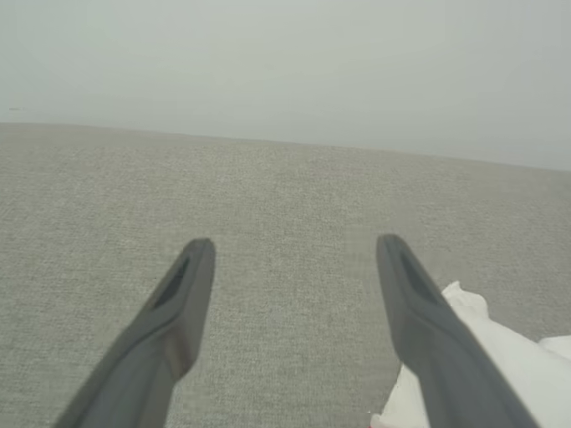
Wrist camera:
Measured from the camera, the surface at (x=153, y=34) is 55.9 centimetres away.
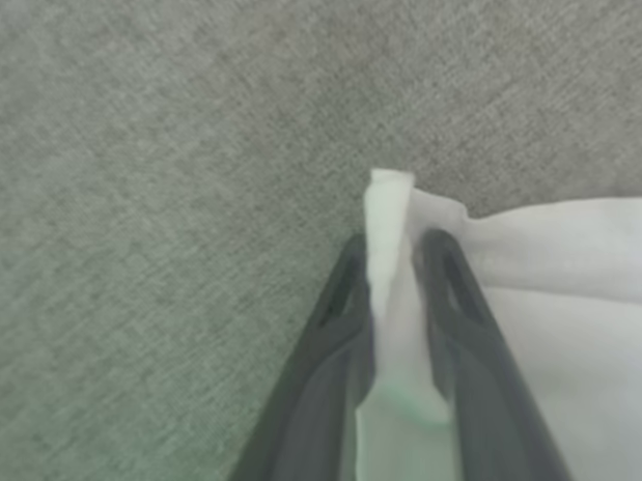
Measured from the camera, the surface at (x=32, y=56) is 10.3 centimetres away.
